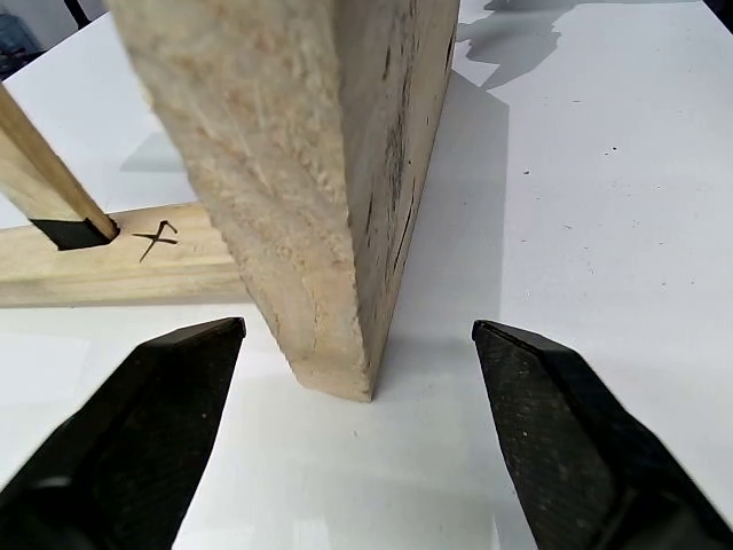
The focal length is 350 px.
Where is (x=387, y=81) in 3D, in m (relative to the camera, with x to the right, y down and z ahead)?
(0.004, -0.041, 0.065)

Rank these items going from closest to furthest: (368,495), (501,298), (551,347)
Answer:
(551,347), (368,495), (501,298)

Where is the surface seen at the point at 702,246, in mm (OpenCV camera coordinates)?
(133, -21, 138)

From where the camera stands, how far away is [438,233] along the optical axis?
0.161m

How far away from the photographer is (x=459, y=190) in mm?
175

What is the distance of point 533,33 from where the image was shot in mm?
261

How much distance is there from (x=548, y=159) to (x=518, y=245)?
0.063 meters

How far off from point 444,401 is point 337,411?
37 mm

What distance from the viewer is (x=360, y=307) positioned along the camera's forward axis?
0.252 feet

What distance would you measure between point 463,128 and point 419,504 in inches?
7.68

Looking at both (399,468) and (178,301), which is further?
(178,301)

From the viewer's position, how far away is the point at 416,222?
16.6 cm

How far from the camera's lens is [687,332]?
0.120m

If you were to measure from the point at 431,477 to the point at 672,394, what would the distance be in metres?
0.080

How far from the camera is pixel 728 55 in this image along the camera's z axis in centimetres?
21.1

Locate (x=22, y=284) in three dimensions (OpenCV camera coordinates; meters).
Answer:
(-0.147, -0.007, 0.147)

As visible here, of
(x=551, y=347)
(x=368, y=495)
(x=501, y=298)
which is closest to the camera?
(x=551, y=347)

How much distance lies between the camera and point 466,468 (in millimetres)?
105

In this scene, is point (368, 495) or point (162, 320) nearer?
point (368, 495)

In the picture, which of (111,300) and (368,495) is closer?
(368,495)

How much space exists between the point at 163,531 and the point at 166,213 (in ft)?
0.398

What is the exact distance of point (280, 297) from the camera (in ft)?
0.262

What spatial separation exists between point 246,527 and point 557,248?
153mm
